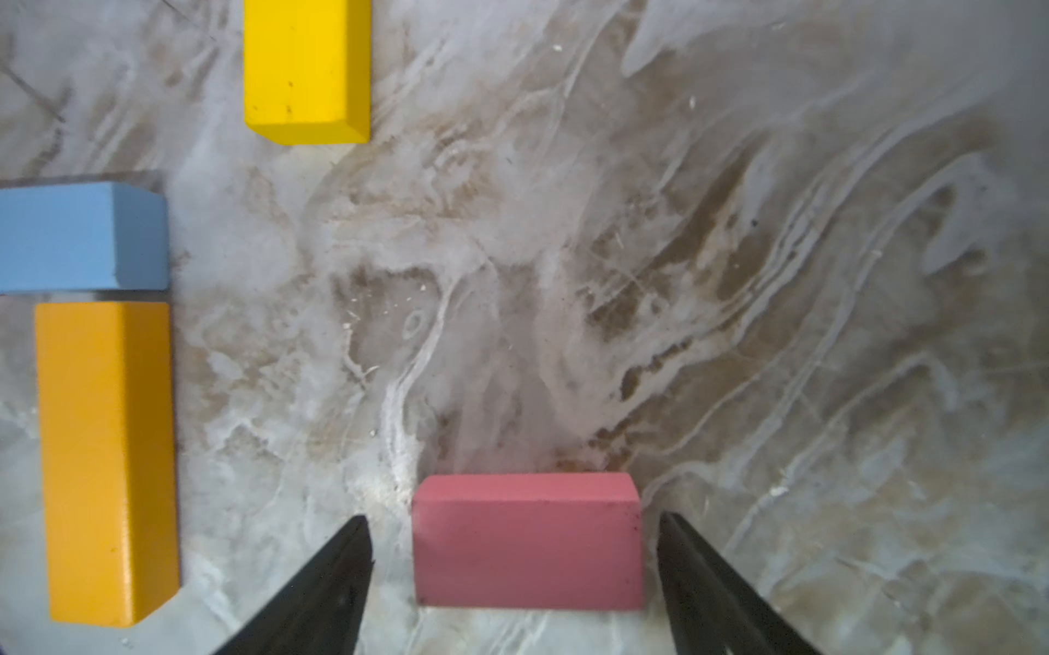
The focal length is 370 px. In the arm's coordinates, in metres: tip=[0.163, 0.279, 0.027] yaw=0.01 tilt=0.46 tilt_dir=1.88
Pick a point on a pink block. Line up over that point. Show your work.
Pink block: at (527, 545)
Spot straight below the gripper: (519, 535)
Offset right in the image ≈ 0.003 m
Offset up in the image ≈ -0.002 m
Image right, in the arm's axes = (cos(yaw), sin(yaw)) = (cos(0.01), sin(0.01)) = (1.000, 0.010)
Image up, in the arm's axes = (-sin(yaw), cos(yaw)) = (-0.010, 1.000)
Move = offset right × image right + offset up × image up = 0.003 × (1.000, 0.010) + (-0.002) × (-0.010, 1.000) = (0.003, -0.002) m
Target = tip + move = (0.163, 0.279) + (0.003, -0.002) = (0.166, 0.277) m
Distance to move = √(0.003² + (-0.002)²) = 0.004 m
Already lined up (within 0.02 m)? 0.004 < 0.02, so yes
